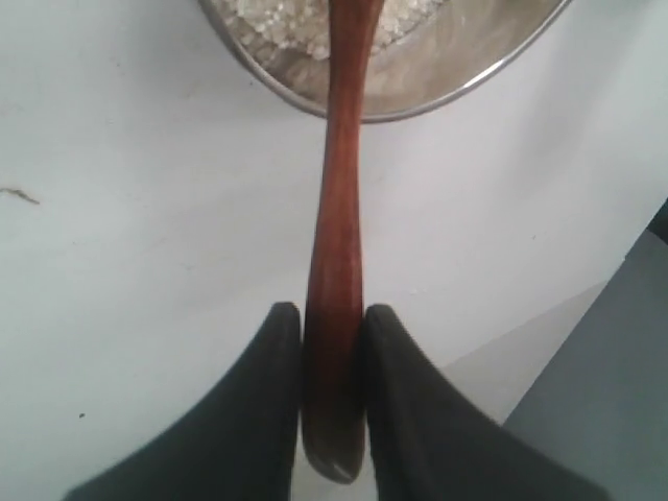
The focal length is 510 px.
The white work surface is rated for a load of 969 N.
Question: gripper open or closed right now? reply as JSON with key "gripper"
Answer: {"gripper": "closed"}

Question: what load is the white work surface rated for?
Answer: The white work surface is rated for 969 N.

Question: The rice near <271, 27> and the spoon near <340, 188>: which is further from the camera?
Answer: the rice

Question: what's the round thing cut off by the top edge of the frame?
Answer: It's a shiny metal bowl with white grains in it.

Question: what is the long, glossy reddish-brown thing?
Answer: It's the handle of a utensil, likely a wooden spoon.

